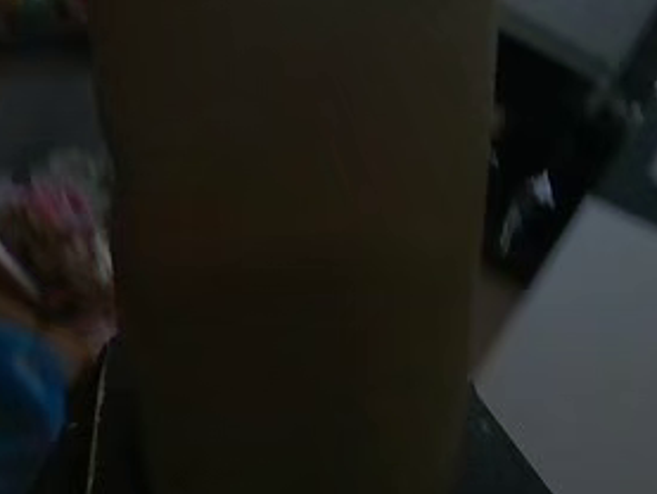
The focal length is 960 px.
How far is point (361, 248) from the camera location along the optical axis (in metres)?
0.062

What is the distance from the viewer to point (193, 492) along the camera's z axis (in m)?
0.067

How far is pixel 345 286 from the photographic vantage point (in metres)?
0.063

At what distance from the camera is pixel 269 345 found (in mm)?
63

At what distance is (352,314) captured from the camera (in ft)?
0.207

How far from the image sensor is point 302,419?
2.56 inches

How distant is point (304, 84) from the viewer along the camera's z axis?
6.1 centimetres

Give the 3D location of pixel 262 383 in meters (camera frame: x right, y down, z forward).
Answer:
(-0.004, 0.009, 0.064)

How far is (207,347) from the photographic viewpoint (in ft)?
0.209

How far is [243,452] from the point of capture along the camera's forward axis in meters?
0.065
